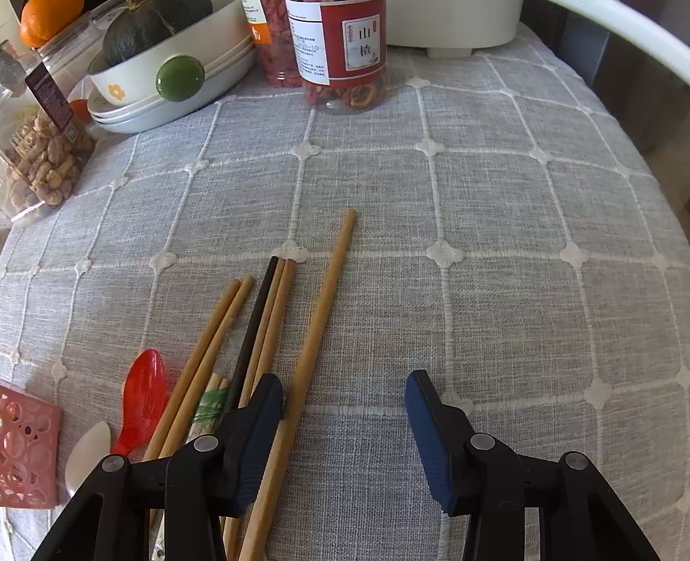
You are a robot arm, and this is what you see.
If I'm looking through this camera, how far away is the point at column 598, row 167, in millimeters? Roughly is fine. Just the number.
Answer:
163
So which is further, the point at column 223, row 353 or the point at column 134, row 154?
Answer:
point at column 134, row 154
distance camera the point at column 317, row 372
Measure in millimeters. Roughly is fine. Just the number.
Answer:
128
